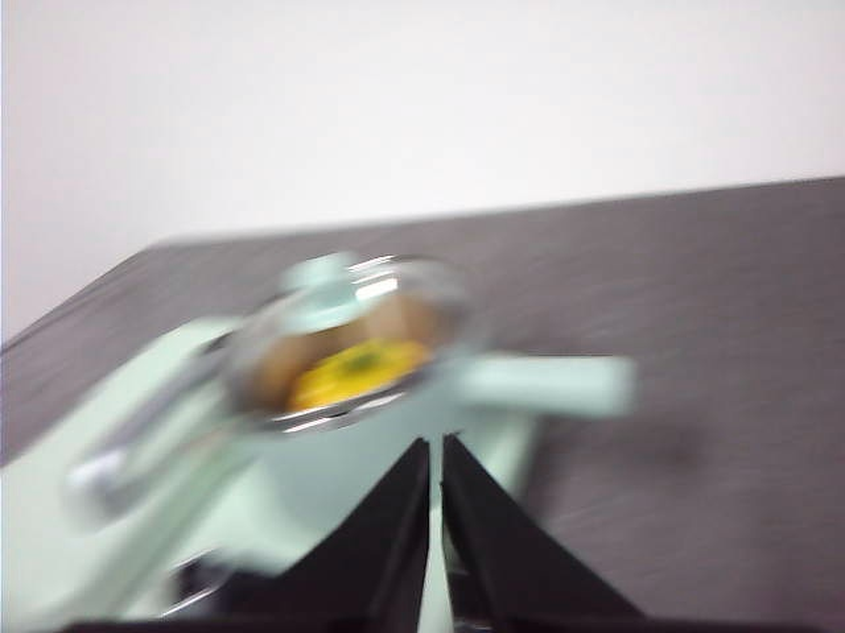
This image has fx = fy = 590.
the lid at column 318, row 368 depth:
39.5 centimetres
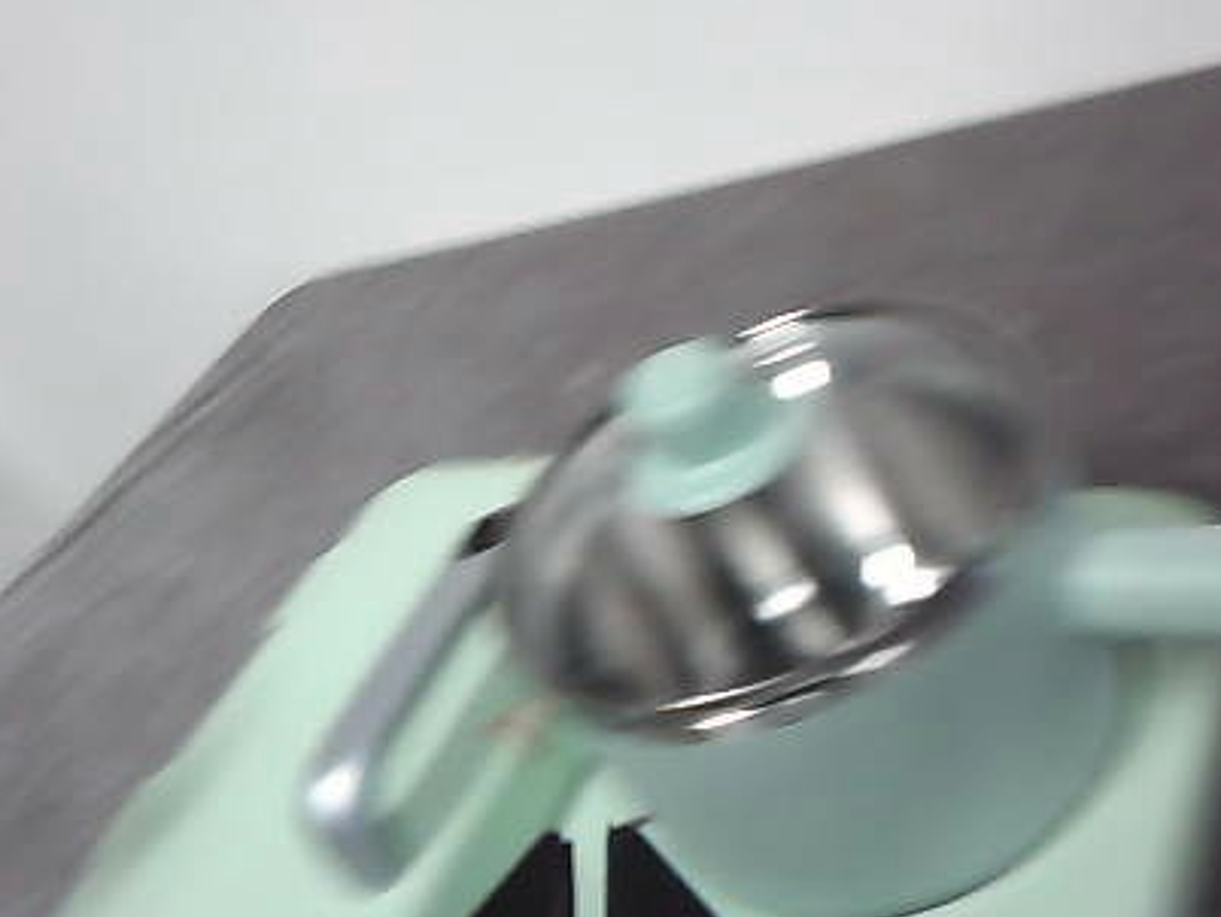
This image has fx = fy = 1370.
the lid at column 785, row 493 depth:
34.2 centimetres
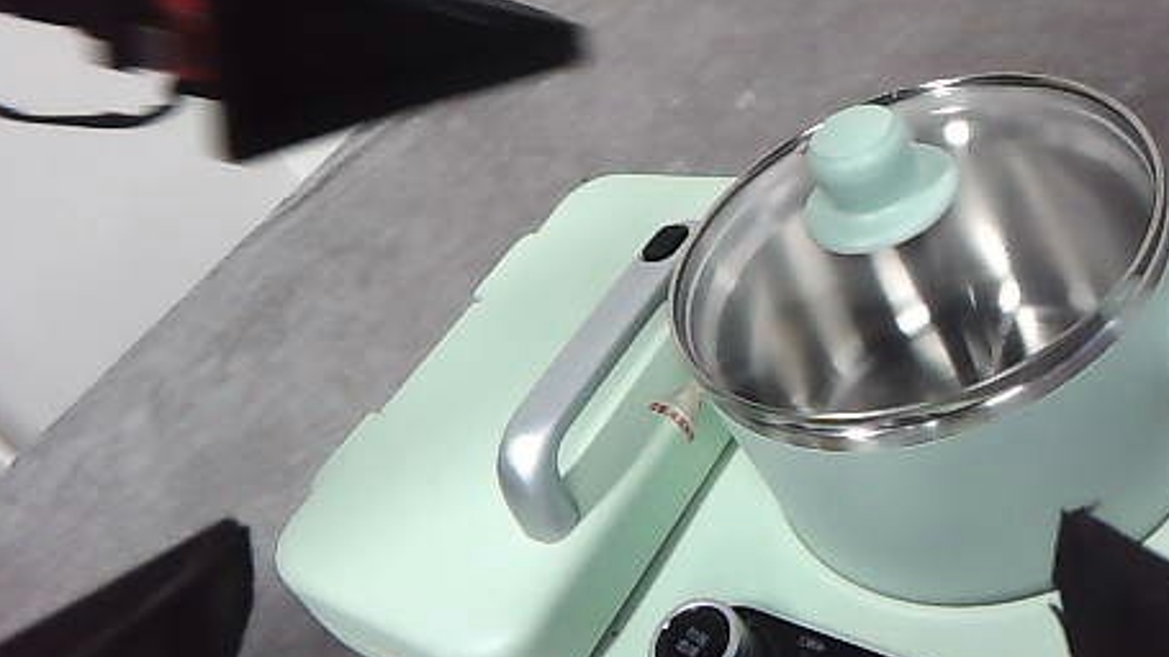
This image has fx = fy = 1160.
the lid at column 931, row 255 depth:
33.7 centimetres
